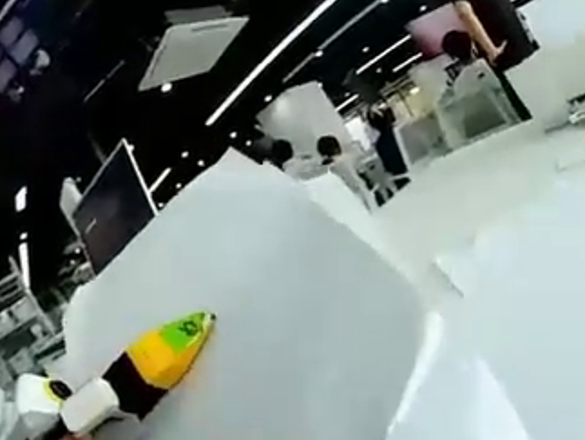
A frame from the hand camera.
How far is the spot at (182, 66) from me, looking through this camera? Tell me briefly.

It's 133.4 in away.

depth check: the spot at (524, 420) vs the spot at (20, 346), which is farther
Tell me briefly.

The spot at (20, 346) is farther.

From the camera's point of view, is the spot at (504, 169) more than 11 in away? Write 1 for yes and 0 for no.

1

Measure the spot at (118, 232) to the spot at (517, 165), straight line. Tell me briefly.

Around 30.1 in.

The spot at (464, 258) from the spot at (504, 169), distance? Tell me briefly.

My estimate is 13.1 in.

